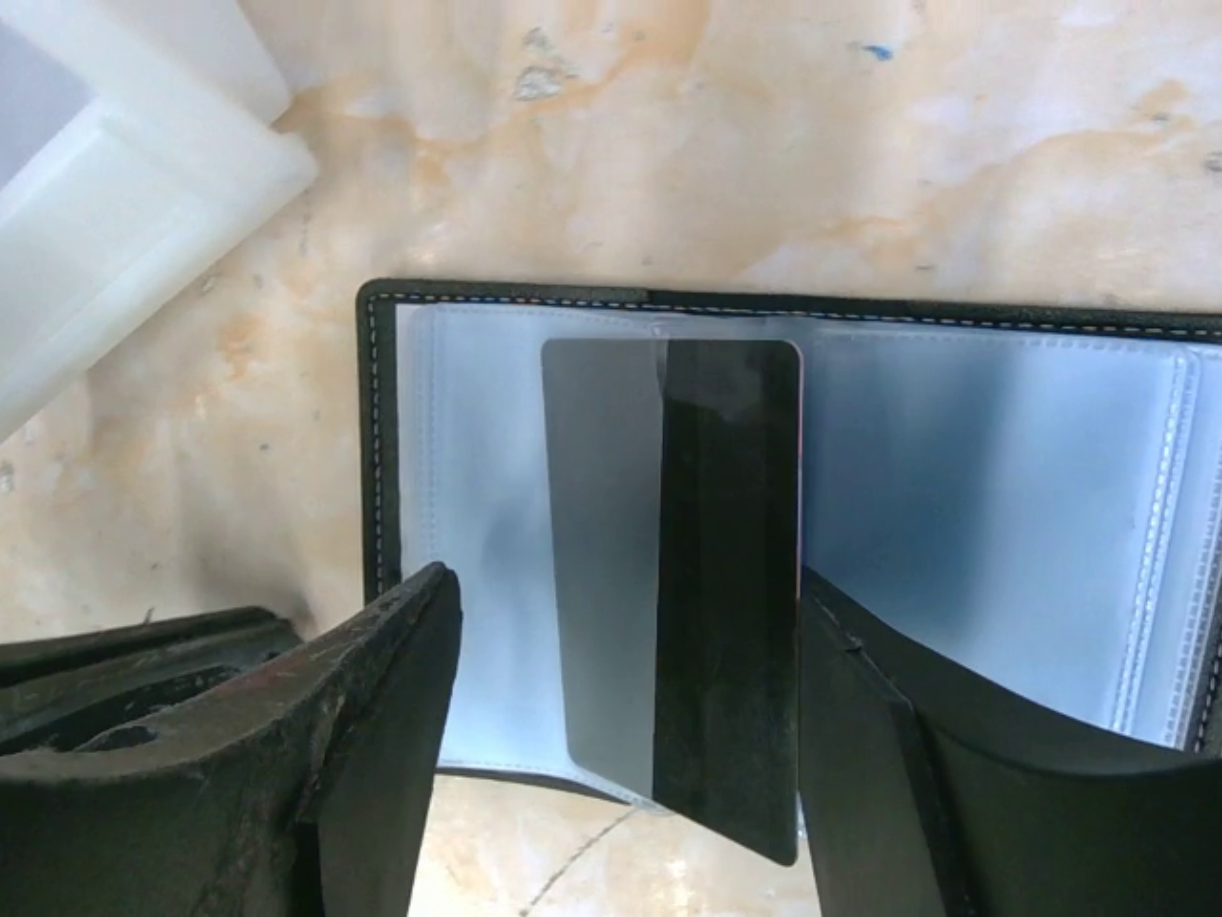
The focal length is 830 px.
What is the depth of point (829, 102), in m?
0.135
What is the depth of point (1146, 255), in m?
0.127
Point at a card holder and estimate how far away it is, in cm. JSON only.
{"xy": [1016, 497], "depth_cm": 13.7}
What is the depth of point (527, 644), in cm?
16.9
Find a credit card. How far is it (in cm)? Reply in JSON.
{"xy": [606, 572], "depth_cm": 15.5}
